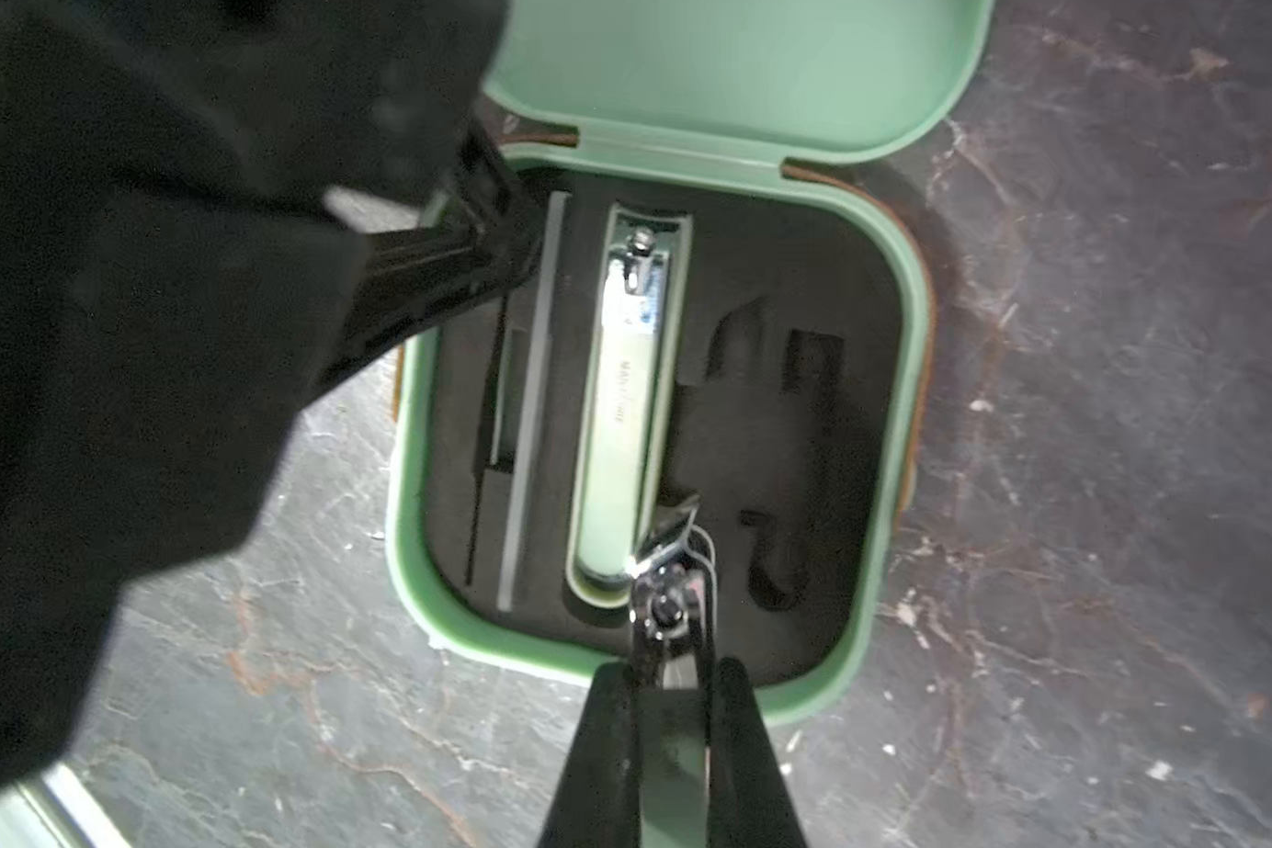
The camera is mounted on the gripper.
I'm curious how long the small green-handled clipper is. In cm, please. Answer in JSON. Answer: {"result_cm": 8.8}
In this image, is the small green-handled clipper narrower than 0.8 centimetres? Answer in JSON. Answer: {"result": false}
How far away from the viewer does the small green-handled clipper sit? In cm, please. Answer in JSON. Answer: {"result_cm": 14.3}
